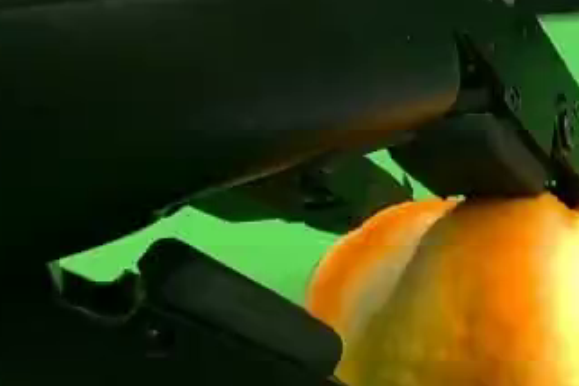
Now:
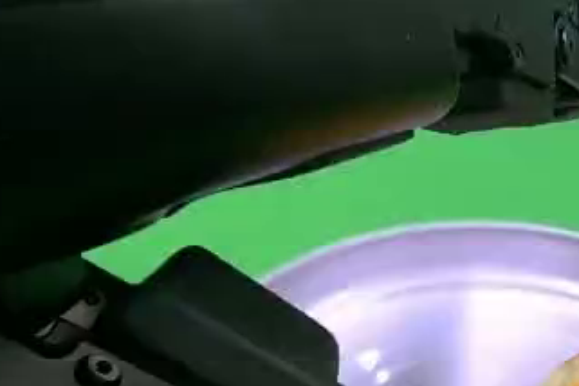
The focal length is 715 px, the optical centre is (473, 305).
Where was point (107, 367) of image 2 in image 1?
on the gripper
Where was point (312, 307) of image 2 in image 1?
out of view
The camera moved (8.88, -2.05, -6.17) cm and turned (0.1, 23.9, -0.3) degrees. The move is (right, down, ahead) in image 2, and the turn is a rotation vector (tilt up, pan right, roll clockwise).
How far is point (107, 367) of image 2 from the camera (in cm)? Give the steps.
In image 1: it moves with the camera, so can't triangulate
Depth ≈ 8.1 cm
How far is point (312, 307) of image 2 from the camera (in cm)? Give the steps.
In image 1: out of view, so can't triangulate
Depth ≈ 25.7 cm
